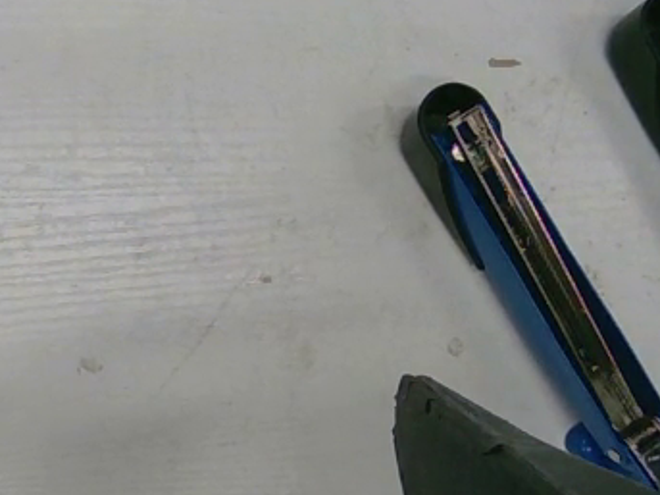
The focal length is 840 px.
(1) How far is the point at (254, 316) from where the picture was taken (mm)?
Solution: 306 millimeters
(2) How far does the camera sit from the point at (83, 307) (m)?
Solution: 0.289 meters
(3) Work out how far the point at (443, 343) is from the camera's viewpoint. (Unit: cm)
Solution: 32.6 centimeters
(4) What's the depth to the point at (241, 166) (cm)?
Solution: 30.8 centimeters
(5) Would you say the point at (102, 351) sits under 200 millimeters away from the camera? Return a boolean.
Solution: false
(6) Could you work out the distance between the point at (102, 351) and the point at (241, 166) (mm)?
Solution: 85 millimeters
